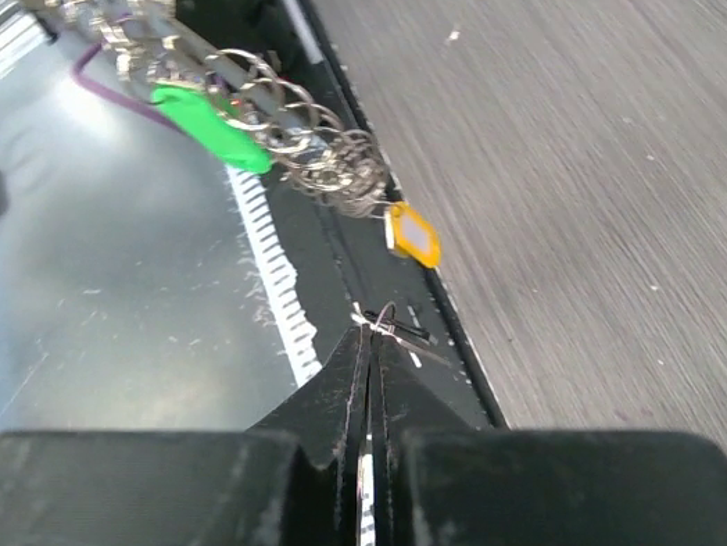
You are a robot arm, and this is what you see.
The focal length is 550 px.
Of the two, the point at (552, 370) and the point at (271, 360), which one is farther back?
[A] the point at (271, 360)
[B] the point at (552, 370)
[A] the point at (271, 360)
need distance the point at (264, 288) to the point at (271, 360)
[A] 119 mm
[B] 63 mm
[B] 63 mm
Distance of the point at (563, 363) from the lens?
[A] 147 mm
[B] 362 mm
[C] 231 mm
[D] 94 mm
[B] 362 mm
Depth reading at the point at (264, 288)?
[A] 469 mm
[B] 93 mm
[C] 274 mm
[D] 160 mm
[A] 469 mm
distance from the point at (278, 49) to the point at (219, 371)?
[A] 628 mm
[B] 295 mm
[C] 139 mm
[B] 295 mm
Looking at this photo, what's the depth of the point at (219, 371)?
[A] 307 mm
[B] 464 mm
[B] 464 mm
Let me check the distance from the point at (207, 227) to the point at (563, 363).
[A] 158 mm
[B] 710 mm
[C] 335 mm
[C] 335 mm
